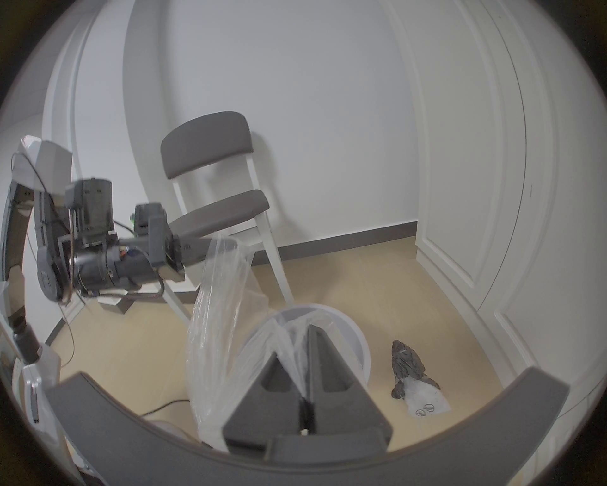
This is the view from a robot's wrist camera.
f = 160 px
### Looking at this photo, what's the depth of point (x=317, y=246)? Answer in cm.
91

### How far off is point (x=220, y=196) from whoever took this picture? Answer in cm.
78

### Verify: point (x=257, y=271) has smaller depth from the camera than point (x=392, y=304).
No

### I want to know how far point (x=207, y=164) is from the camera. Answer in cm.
57

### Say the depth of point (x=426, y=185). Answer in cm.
48

